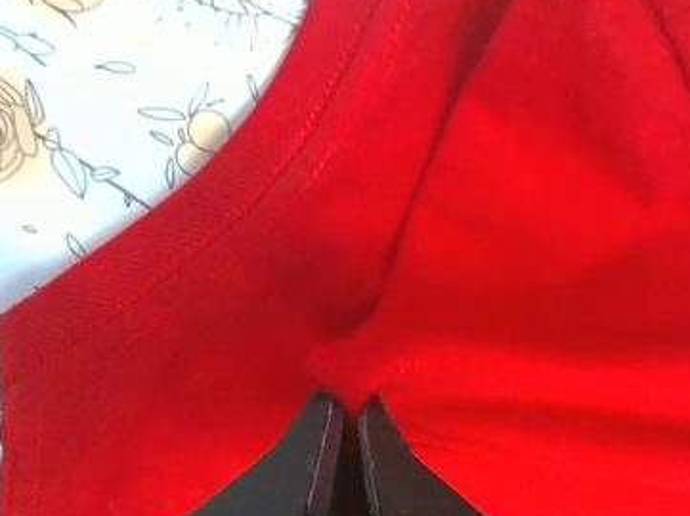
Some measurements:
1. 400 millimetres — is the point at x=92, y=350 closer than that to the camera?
yes
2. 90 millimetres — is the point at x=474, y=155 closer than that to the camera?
no
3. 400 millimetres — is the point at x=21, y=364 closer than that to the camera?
yes
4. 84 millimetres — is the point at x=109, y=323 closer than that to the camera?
no
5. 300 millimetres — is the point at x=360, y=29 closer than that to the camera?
yes
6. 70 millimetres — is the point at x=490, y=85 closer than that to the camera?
no
